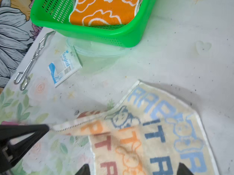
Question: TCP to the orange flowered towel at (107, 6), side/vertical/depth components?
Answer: 0.076 m left, 0.153 m up, 0.407 m forward

